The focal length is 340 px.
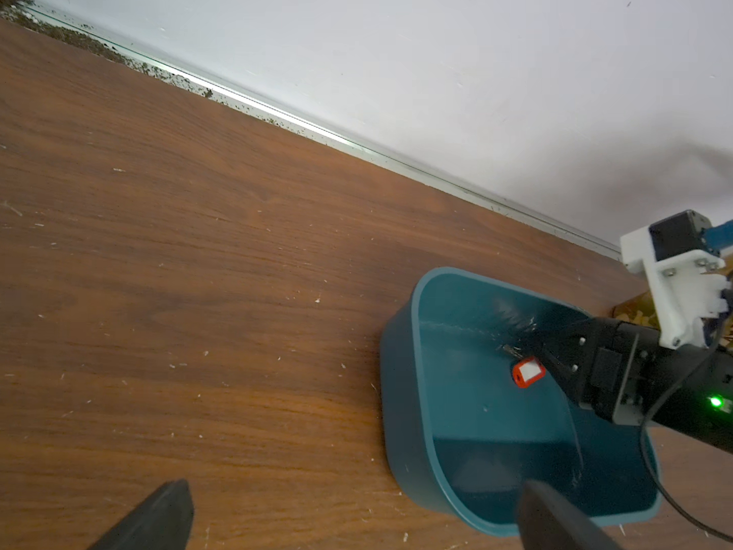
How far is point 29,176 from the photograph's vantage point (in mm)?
211

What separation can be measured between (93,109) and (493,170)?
42.8 cm

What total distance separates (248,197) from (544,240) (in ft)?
1.372

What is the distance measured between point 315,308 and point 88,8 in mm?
303

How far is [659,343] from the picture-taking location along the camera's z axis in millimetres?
244

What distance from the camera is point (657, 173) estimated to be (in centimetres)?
48.0

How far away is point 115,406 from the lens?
0.592ft

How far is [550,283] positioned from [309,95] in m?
0.372

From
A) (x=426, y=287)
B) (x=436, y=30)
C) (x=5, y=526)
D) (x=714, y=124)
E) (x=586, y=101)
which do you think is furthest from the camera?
(x=714, y=124)

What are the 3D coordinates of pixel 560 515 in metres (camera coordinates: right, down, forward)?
(0.044, 0.051, 0.078)

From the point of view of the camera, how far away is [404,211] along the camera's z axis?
0.384m

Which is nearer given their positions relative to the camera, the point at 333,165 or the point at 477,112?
the point at 333,165

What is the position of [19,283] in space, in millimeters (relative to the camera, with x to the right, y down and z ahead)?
(-197, 4, 183)

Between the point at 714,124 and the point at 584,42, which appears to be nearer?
the point at 584,42

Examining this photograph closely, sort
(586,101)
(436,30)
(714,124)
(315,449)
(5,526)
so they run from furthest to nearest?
(714,124) > (586,101) > (436,30) > (315,449) > (5,526)

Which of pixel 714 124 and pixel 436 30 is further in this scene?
pixel 714 124

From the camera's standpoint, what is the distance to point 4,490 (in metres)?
0.145

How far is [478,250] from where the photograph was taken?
421 mm

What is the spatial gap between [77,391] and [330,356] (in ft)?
0.512

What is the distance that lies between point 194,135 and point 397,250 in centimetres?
20.8

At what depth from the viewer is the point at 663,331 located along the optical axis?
0.247m

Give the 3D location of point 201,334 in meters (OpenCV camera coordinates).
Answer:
(-0.110, 0.037, 0.221)

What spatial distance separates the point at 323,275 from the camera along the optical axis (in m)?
0.293
